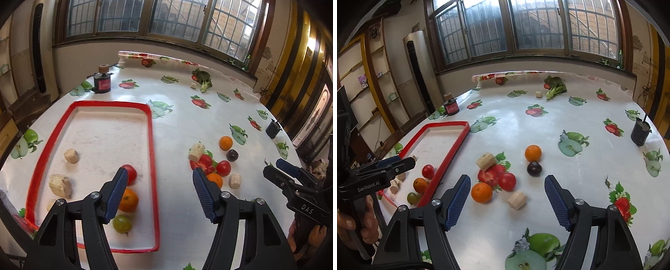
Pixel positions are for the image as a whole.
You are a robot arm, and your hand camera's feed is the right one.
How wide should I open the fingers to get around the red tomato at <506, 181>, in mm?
About 31 mm.
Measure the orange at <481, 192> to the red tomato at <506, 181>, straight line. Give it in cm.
My estimate is 4.6 cm.
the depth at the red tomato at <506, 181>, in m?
It's roughly 0.206 m from the lens.
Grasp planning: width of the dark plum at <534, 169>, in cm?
I'd put it at 2.7 cm.
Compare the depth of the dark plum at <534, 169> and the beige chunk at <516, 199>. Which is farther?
The more distant is the dark plum.
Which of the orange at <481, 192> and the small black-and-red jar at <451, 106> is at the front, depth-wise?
I'd say the orange.
